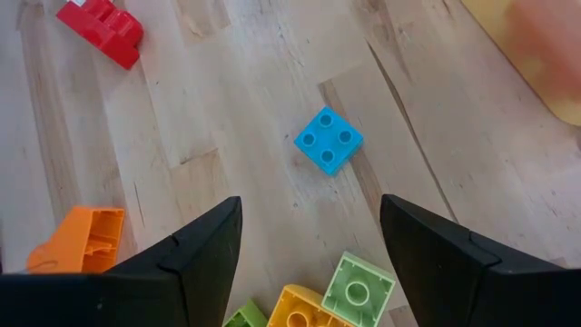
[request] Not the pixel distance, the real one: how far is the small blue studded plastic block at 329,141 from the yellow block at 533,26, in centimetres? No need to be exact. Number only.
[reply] 14
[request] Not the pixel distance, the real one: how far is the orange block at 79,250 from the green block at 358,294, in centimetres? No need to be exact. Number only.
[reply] 19
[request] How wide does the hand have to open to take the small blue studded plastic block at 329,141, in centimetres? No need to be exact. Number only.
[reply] 3
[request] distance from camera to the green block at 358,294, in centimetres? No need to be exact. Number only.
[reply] 17
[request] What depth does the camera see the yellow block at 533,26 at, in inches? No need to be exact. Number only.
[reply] 7
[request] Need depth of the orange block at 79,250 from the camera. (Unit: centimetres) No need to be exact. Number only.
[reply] 21
